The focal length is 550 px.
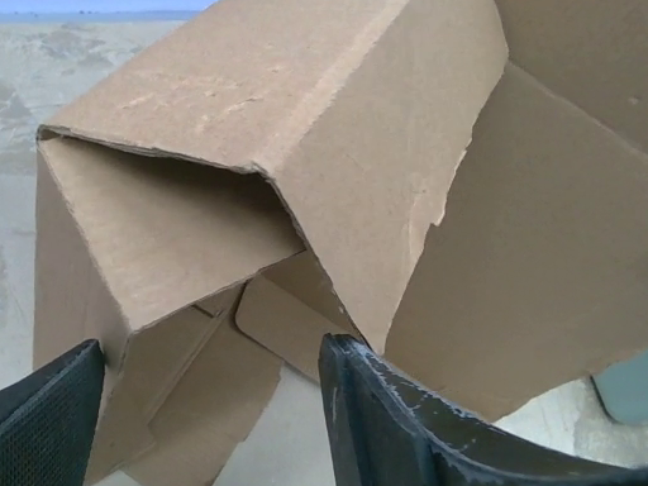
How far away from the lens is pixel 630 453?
0.524m

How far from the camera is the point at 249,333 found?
0.416 m

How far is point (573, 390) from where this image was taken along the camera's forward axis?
53.8cm

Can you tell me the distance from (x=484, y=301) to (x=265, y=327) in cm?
16.3

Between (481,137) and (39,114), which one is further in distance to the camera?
(39,114)

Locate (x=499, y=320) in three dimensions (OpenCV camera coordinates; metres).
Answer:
(0.112, 0.051, 0.370)

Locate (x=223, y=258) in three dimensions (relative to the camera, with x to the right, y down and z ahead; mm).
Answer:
(-24, 4, 124)

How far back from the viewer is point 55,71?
18.47 inches

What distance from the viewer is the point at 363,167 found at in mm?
147

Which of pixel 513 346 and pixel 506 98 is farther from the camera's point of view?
pixel 513 346

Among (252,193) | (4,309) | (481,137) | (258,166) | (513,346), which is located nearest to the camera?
(258,166)

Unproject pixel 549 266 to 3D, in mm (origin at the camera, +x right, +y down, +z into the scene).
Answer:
(126, 14, 327)

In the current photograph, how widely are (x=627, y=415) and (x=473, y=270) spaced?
0.287m

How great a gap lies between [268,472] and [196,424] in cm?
5.9

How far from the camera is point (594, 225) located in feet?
0.986

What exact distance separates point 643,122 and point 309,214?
0.652 ft

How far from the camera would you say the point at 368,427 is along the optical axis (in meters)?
0.114

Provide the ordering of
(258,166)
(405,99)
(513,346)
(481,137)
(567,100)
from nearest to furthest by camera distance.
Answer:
(258,166)
(405,99)
(567,100)
(481,137)
(513,346)

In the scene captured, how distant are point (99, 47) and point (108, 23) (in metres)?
0.039

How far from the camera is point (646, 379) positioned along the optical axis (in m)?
0.498

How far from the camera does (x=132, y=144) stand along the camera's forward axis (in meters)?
0.119

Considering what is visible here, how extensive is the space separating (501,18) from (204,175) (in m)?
0.172

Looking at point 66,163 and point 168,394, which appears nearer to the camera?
point 66,163
